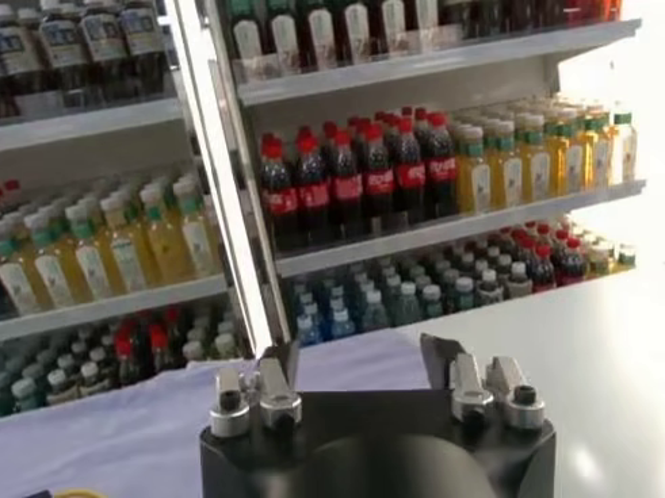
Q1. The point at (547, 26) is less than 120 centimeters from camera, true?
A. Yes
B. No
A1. A. Yes

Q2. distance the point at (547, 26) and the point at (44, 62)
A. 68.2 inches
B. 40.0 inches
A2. B. 40.0 inches

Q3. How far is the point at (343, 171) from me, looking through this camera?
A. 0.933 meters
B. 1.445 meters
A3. A. 0.933 meters

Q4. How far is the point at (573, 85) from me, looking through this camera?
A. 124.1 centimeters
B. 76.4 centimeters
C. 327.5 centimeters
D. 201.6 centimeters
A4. A. 124.1 centimeters

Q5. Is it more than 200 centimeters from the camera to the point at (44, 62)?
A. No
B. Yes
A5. A. No

